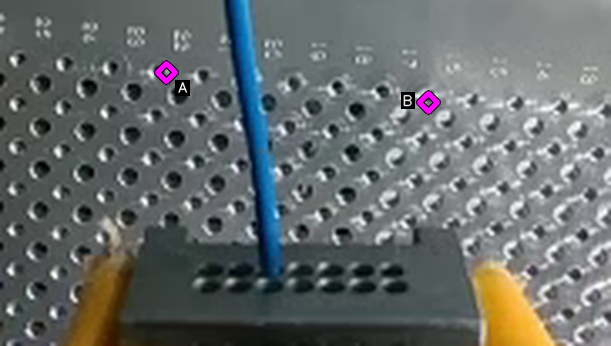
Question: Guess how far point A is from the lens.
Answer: 44.2 cm.

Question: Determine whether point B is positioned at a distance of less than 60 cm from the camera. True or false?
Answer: True.

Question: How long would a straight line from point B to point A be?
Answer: 11.7 cm.

